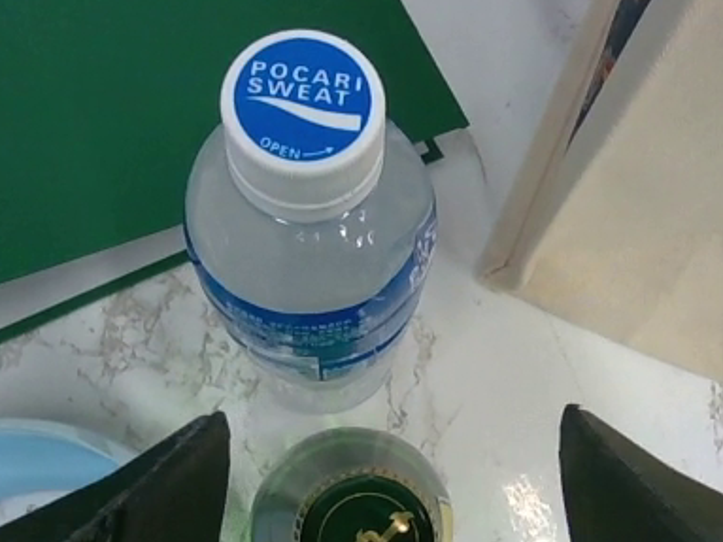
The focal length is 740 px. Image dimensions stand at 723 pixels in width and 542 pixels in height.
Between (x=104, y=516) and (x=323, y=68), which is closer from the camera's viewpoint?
(x=104, y=516)

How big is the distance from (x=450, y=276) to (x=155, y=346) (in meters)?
0.136

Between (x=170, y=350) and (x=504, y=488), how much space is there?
159 millimetres

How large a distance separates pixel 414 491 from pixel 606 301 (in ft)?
0.691

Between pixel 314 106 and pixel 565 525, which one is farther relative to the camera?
pixel 565 525

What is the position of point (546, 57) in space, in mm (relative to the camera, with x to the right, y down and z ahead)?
(95, -108, 384)

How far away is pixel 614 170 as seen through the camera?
0.716 ft

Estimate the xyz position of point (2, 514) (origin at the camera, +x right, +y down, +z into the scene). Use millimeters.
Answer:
(-147, 100, 303)

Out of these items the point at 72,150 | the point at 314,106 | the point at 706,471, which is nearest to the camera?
the point at 314,106

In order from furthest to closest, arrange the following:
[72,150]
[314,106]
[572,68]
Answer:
[572,68] → [72,150] → [314,106]

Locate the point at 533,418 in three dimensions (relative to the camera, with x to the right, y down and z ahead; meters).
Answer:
(0.077, 0.066, 0.325)

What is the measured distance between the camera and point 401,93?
318mm

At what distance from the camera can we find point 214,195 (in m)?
0.163

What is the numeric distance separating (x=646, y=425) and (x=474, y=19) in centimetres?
22.0

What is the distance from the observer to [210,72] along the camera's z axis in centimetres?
31.1

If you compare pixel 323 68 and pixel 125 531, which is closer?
pixel 125 531

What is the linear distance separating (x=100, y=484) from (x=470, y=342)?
0.246 metres

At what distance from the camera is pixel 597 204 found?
0.786ft

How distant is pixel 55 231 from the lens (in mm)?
279

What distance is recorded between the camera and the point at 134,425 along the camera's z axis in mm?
319

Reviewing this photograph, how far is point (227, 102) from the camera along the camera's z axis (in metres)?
0.135

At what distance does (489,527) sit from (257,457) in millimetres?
105

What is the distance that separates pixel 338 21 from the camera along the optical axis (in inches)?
12.91
